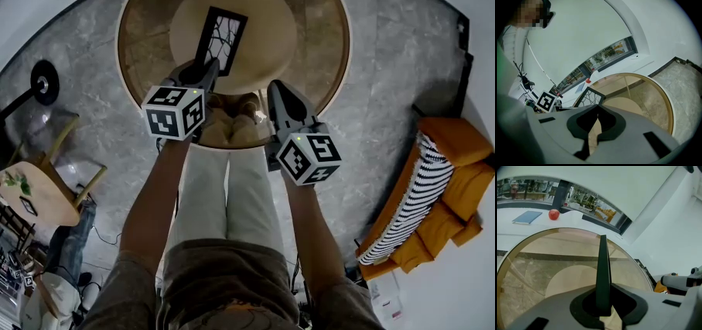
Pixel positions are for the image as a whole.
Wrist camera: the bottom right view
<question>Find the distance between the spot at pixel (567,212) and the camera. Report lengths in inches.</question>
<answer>14.6</answer>
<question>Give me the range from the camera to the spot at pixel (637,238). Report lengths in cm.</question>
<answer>71.3</answer>
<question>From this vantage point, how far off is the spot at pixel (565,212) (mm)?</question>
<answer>533</answer>
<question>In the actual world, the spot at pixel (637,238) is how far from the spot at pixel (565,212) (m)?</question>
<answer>0.889</answer>
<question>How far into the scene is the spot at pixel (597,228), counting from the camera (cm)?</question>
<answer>64.4</answer>
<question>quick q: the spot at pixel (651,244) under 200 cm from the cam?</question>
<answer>yes</answer>
